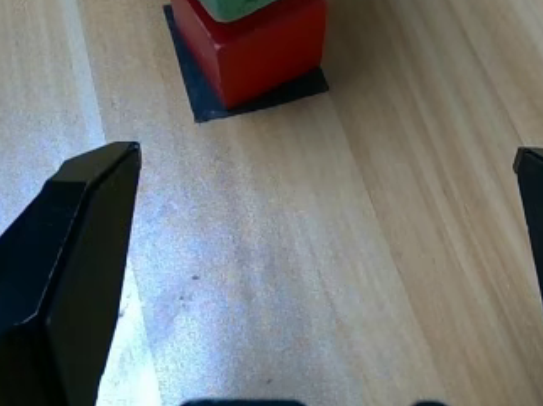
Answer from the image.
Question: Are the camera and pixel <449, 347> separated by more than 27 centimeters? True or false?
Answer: false

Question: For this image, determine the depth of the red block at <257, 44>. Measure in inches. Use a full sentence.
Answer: Seen from the camera, the red block at <257, 44> lies at a depth of 8.2 inches.

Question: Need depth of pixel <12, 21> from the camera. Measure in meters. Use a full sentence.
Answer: The range from the camera to pixel <12, 21> is 0.252 meters.

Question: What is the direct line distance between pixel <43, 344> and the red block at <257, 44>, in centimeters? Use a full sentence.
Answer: In the real scene, pixel <43, 344> and the red block at <257, 44> are separated by 14.3 centimeters, point to point.

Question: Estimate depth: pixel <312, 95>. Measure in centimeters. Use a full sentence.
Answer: The estimated depth of pixel <312, 95> from the camera is 23.3 centimeters.

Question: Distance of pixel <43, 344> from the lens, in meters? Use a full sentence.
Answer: Pixel <43, 344> has a depth from the camera of 0.084 meters.

